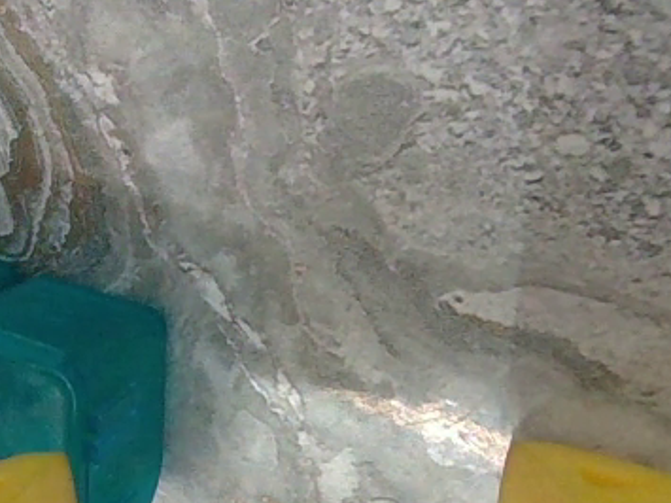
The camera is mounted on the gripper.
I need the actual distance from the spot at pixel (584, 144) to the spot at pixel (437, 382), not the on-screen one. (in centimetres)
Around 3.6 cm
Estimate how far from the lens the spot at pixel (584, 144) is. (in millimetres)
Around 82 mm
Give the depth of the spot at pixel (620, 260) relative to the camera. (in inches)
Around 3.3 in
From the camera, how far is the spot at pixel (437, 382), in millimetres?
Around 98 mm
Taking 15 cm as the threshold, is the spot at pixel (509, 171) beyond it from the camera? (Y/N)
N
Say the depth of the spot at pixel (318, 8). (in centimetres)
Around 8.8 cm
